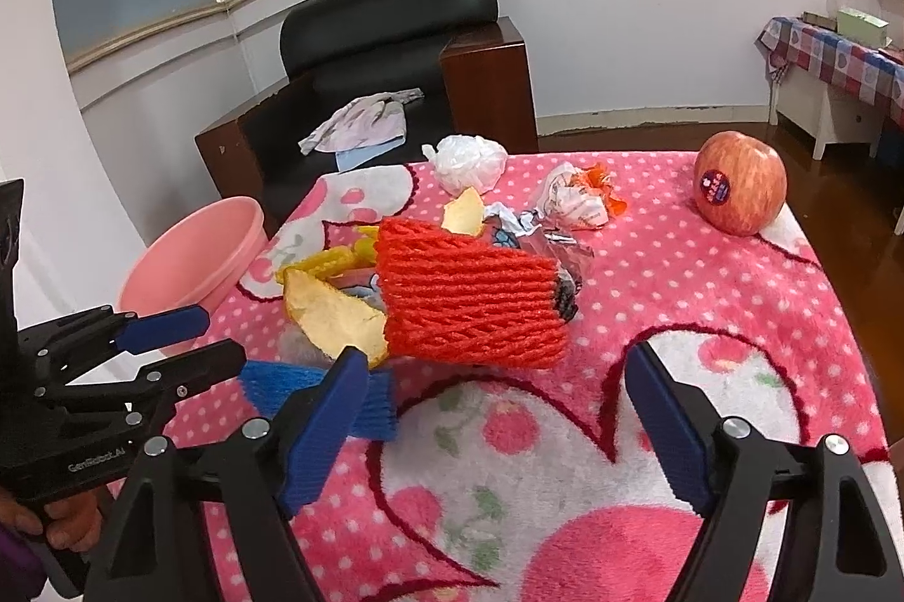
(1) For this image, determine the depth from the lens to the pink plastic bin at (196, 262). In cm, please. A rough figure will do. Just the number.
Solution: 43
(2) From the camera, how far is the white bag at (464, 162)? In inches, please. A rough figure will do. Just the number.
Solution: 13
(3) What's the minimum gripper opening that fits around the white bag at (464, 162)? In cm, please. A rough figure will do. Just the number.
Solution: 7
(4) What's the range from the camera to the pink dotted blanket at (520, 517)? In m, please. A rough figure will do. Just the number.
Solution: 0.15
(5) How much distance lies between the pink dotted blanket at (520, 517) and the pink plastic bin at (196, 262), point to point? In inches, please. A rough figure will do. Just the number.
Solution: 21
